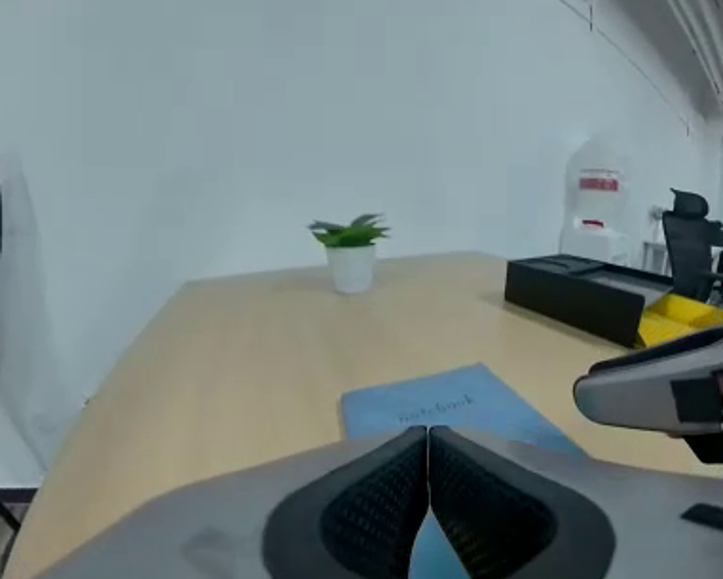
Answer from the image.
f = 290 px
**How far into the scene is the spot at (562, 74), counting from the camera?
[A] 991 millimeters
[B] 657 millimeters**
[A]

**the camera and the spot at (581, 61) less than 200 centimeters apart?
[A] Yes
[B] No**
[A]

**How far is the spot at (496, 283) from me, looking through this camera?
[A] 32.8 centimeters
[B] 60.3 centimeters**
[B]

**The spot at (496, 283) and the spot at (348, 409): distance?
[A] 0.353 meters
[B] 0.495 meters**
[B]

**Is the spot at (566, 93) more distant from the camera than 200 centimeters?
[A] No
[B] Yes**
[A]

